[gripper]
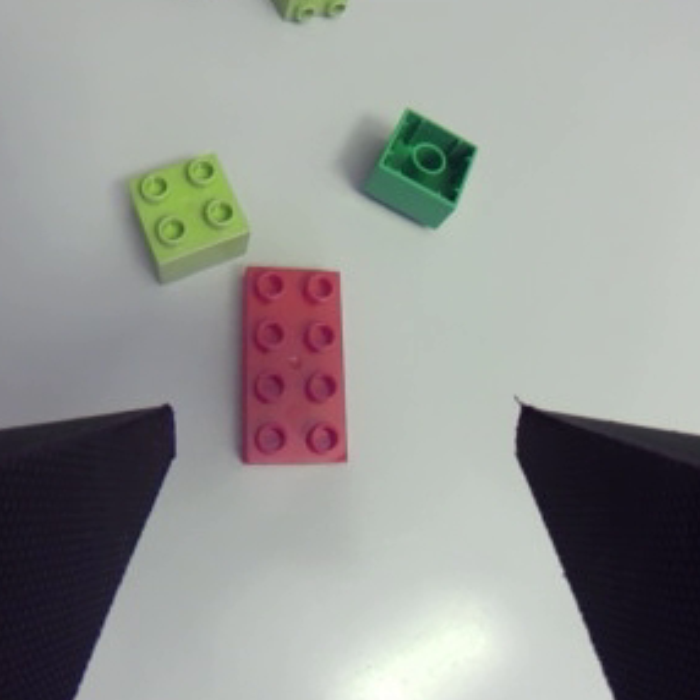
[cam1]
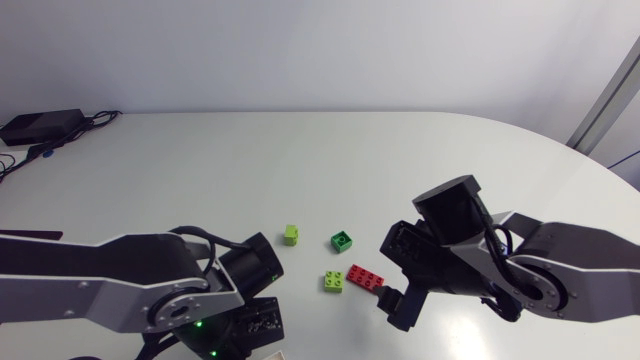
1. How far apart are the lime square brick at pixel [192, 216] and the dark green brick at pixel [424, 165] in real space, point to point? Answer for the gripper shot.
0.089 meters
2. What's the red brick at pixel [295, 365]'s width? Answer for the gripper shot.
0.032 meters
